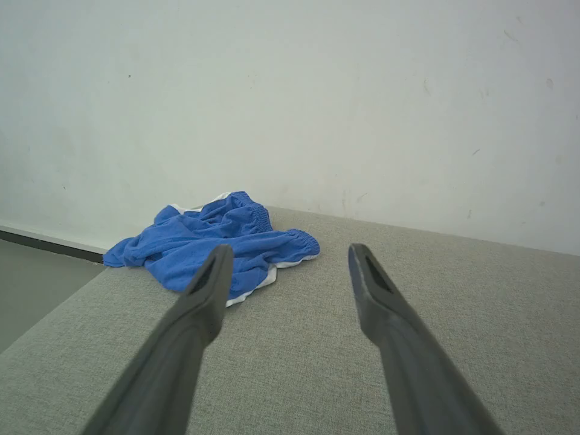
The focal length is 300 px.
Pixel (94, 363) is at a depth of twenty-eight centimetres.
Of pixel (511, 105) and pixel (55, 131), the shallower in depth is pixel (511, 105).
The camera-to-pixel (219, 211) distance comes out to forty-four centimetres.
